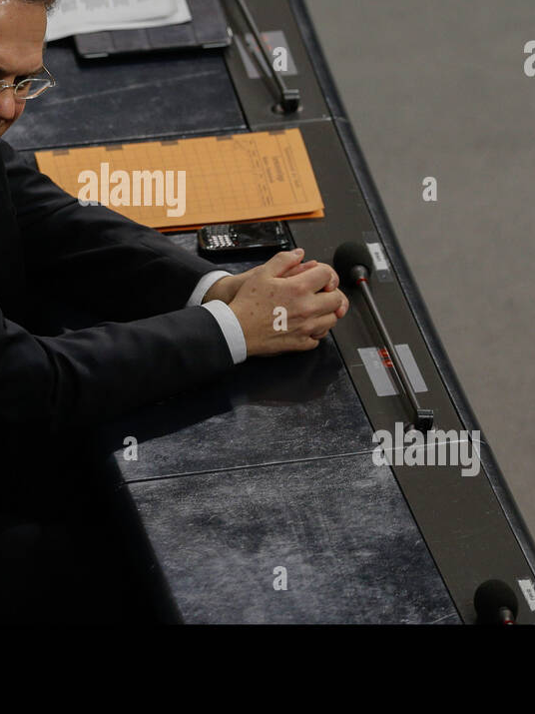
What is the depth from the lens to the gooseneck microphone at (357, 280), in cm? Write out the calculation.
Opposite edges: (345, 243), (426, 432)
Actual size parallel to the image plane ≈ 29.4 cm
Size in pixels = sqrt((426 - 345)^2 + (432 - 243)^2) = 206 px
Focal length ≈ 2900 px
Depth = focal length * actual size / size in pixels = 2900 * 29.4 / 206 = 413.9 cm
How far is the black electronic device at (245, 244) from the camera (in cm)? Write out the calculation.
Opposite edges: (197, 244), (293, 238)
Actual size parallel to the image plane ≈ 14.5 cm
Size in pixels = sqrt((293 - 197)^2 + (244 - 238)^2) = 96 px
Depth = focal length * actual size / size in pixels = 2900 * 14.5 / 96 = 438.0 cm
